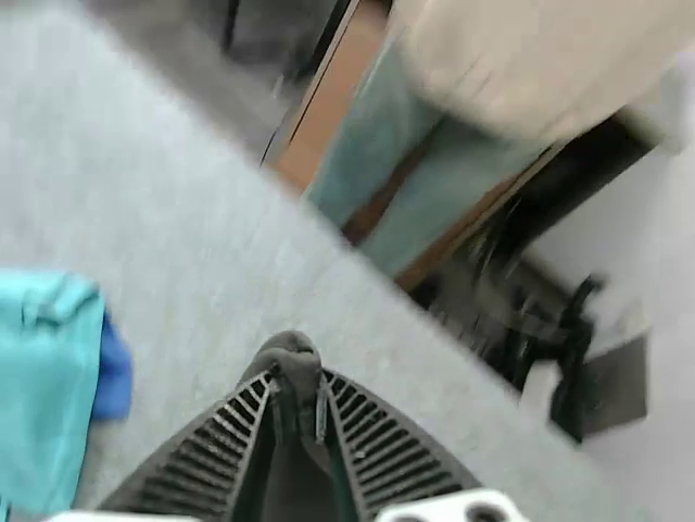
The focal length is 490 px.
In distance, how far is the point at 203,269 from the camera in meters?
0.442

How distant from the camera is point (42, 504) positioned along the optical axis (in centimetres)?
31.4

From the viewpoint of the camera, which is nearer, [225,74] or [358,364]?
[358,364]

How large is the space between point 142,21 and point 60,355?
1.520m

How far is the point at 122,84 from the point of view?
49.9 cm

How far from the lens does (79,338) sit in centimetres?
36.2

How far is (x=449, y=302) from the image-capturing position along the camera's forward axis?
4.794 feet

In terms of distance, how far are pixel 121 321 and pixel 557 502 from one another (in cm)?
44.4

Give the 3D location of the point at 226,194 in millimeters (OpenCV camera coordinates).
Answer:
(-109, -63, 490)

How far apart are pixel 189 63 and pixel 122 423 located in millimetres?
1445

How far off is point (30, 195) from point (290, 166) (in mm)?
1030

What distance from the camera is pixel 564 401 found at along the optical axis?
1.224 meters

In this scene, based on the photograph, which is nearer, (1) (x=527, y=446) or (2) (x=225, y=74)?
(1) (x=527, y=446)

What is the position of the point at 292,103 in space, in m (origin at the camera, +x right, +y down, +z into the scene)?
(-0.149, -0.519, 1.676)

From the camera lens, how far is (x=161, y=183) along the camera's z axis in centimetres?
46.5

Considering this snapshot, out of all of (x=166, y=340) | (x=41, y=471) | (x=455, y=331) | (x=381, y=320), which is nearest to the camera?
(x=41, y=471)

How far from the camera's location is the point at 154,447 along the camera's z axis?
35.9cm
